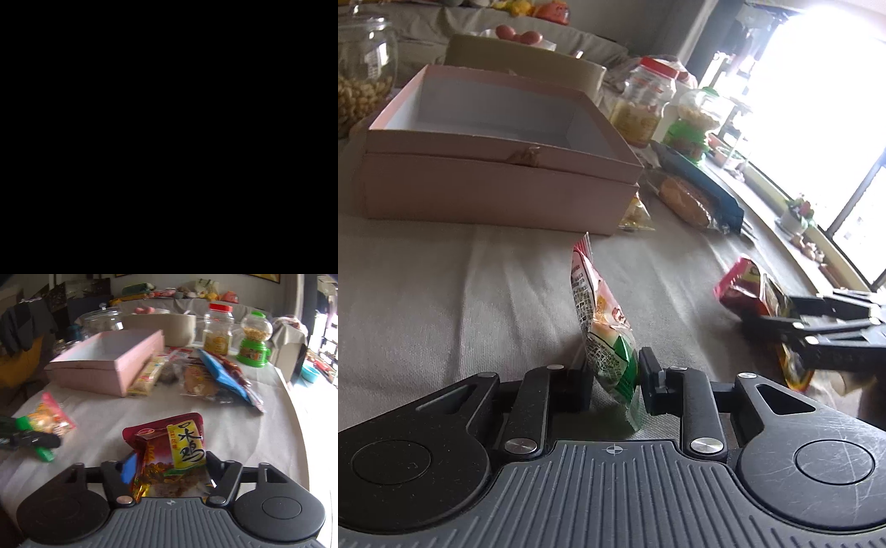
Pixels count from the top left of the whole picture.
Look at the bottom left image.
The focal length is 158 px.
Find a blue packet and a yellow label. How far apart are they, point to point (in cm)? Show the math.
Blue packet: at (224, 377), depth: about 21.6 cm
Yellow label: at (173, 449), depth: about 13.4 cm
Difference in the image plane: about 11.3 cm
Depth difference = 21.6 - 13.4 = 8.2 cm
Straight-line distance = sqrt(difference in the image plane^2 + depth difference^2) = sqrt(11.3^2 + 8.2^2) = 14.0 cm
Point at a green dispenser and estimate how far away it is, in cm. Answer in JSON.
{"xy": [253, 341], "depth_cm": 33.8}
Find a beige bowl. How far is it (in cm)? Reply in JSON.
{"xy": [169, 326], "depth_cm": 39.2}
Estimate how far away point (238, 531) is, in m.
0.04
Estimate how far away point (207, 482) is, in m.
0.12
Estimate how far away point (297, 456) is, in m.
0.16
